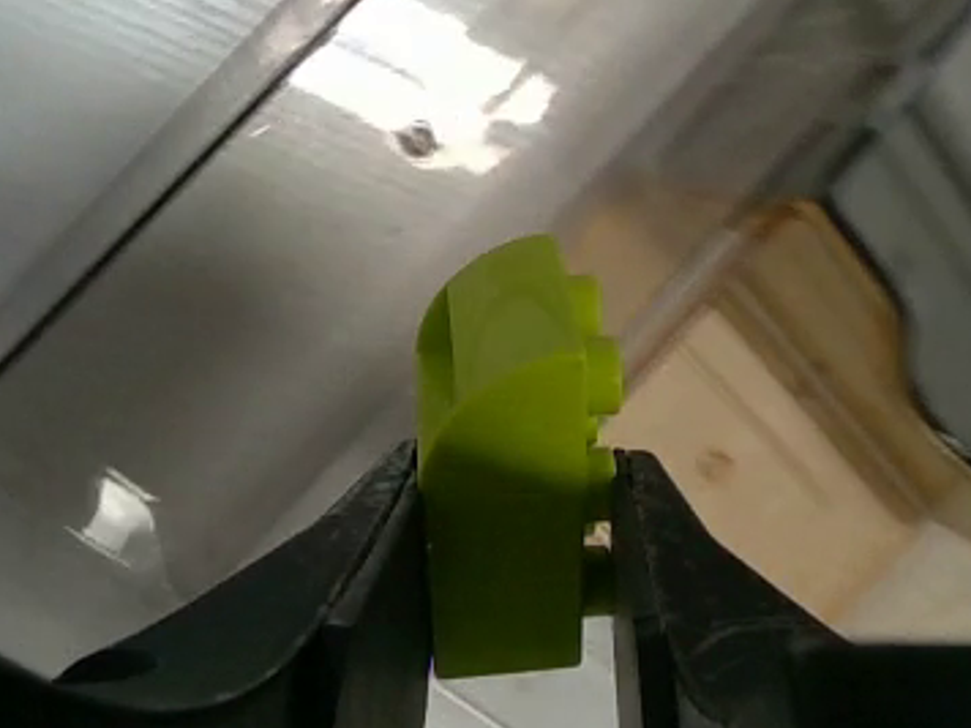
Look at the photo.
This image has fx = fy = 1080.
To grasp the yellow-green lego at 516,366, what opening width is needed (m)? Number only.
0.024

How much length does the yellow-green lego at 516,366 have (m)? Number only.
0.055

